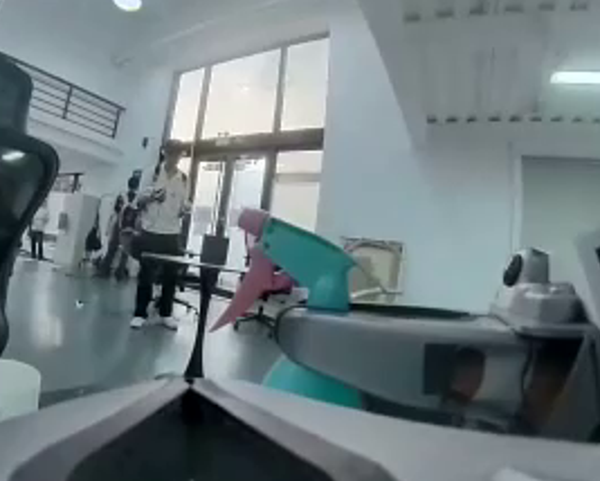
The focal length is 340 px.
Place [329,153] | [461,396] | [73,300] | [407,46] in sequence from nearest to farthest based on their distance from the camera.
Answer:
[461,396] < [407,46] < [73,300] < [329,153]

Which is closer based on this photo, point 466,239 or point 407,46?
point 407,46

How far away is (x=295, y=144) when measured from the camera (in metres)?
4.833

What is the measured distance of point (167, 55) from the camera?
17.715 ft

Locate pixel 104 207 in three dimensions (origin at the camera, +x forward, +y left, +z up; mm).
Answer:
(5611, 3625, 587)

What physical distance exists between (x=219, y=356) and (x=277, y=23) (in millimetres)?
4726

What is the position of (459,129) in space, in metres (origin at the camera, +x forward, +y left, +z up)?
(3.862, -1.875, 1.216)

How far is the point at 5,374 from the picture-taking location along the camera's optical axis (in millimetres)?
234

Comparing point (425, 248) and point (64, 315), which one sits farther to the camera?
point (425, 248)

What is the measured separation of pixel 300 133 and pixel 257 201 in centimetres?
116.9

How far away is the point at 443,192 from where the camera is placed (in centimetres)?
390.9

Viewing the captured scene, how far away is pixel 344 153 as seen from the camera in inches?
170.76

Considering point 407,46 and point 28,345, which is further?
point 407,46

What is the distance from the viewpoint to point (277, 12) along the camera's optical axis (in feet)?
14.482

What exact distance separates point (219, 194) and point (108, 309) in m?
2.787

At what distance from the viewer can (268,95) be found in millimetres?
5080

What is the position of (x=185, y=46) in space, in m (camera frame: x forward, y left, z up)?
(5.177, 1.846, 3.464)

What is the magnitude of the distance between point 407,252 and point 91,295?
11.974ft

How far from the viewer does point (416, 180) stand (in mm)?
4012

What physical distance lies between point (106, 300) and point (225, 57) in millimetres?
4560

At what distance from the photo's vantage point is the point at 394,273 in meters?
3.972

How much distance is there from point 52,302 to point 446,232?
4214 mm

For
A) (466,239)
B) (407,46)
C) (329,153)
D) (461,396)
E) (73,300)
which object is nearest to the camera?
(461,396)
